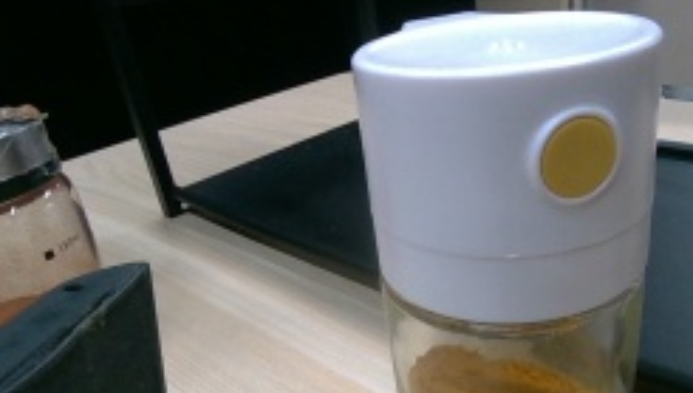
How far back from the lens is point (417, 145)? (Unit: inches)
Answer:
4.1
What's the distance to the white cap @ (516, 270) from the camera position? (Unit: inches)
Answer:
4.1
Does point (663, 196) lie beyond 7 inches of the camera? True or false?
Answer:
true
